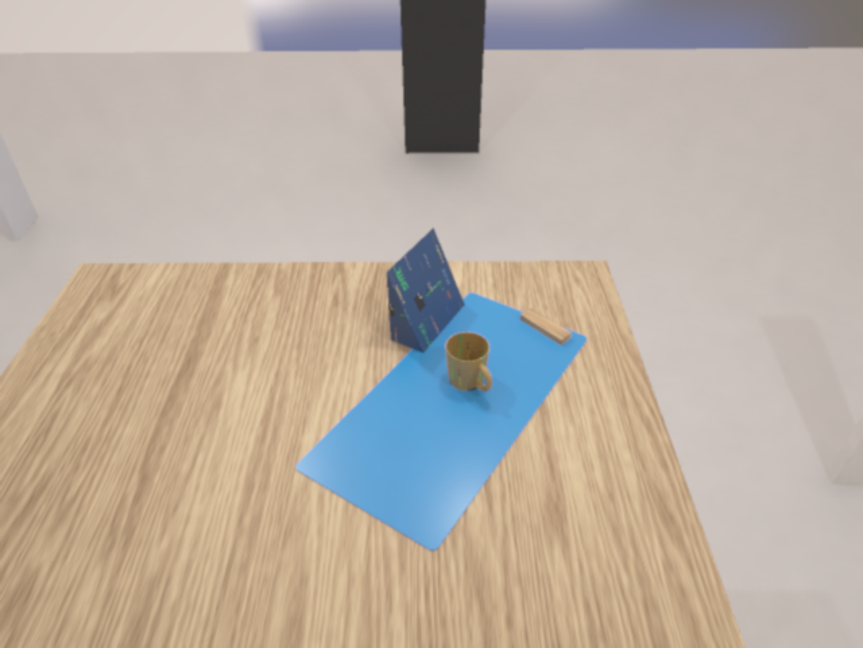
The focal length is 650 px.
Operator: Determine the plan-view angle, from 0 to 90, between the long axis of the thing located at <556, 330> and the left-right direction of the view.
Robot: 48 deg
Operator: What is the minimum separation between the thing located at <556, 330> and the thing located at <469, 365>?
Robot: 148 mm
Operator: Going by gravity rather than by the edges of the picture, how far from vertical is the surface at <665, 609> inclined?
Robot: 90 deg
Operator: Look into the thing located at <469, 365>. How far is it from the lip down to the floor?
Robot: 65 mm
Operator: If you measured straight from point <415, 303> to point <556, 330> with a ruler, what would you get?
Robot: 257 mm
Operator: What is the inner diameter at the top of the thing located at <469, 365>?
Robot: 68 mm
